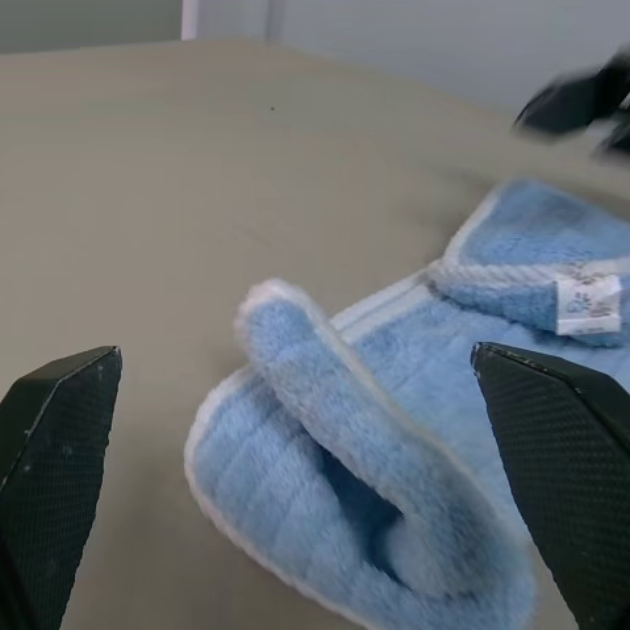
Query: Set the gripper width for the white tag at <588, 297>: how wide is it?
Result: 24 mm.
